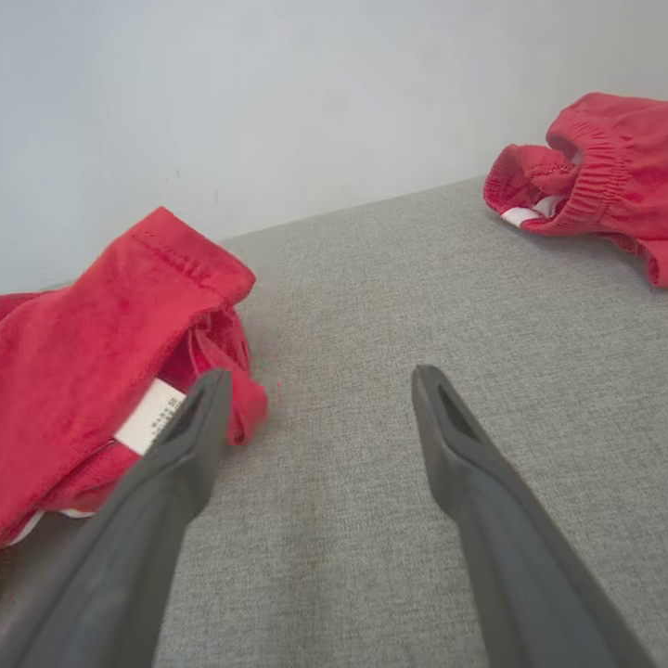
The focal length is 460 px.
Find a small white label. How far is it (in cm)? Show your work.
Pixel: (136, 434)
Opposite edges: (127, 446), (171, 386)
Span in the image = √((171 − 127)² + (446 − 386)²) = 74 px
Real span ≈ 2.6 cm
Depth = focal length × real span / span in the image = 460 × 2.6 / 74 = 16.2 cm
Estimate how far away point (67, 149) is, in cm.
51.6
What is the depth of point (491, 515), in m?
0.071
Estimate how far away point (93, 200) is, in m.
0.551
